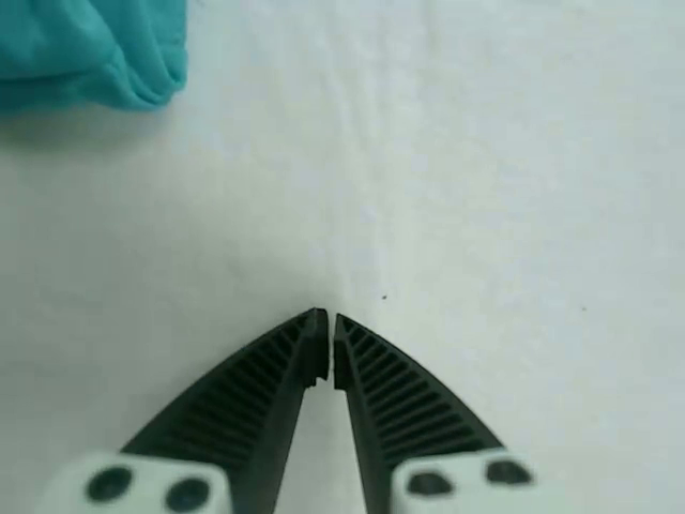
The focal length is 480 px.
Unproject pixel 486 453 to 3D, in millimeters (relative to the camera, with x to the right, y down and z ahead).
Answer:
(22, 33, 81)

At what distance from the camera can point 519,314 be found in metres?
0.139

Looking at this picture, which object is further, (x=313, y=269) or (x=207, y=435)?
(x=313, y=269)

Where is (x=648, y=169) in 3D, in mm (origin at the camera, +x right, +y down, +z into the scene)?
(84, -25, 138)

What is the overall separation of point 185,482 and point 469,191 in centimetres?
9.8

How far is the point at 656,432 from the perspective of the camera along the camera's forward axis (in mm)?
149

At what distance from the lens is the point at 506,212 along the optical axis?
0.136m

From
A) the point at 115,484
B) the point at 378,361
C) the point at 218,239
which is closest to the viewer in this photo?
the point at 115,484

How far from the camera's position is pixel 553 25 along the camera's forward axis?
12.7 cm

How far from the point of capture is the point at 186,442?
84 mm

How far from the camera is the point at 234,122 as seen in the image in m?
0.125

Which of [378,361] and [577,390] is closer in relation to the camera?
[378,361]

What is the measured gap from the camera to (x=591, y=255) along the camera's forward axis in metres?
0.140

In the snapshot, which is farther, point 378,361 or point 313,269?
point 313,269

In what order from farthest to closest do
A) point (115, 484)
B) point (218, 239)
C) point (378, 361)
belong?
point (218, 239) > point (378, 361) > point (115, 484)

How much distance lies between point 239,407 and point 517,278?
85mm

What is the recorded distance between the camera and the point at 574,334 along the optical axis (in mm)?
142

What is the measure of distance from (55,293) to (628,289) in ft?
0.518

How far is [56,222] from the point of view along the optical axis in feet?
0.400

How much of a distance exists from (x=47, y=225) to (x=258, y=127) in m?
0.058

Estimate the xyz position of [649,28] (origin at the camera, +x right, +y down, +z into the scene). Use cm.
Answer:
(8.2, -6.4, 13.4)

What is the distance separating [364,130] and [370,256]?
3.4cm

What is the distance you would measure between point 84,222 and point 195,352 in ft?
0.143
